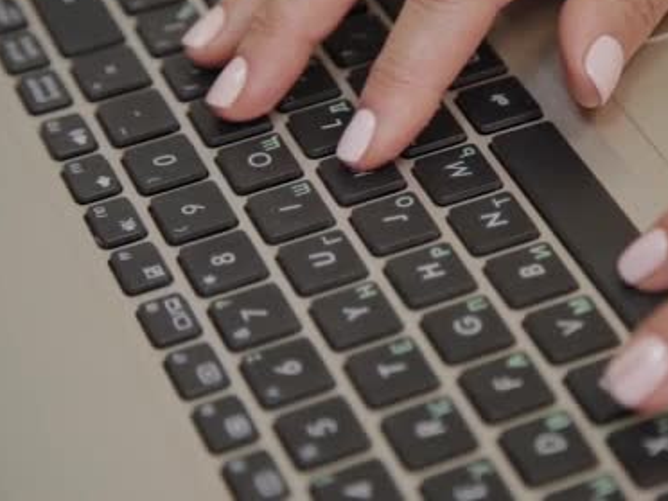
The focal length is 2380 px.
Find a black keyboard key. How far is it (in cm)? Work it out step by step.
Pixel: (575, 210)
Opposite edges: (519, 130), (647, 315)
Size in the image = √((647 − 519)² + (315 − 130)²) = 225 px
Actual size ≈ 5.5 cm
Depth = focal length × actual size / size in the image = 2380 × 5.5 / 225 = 58.2 cm
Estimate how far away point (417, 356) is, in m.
0.550
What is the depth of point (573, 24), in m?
0.624
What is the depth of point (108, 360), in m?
0.558
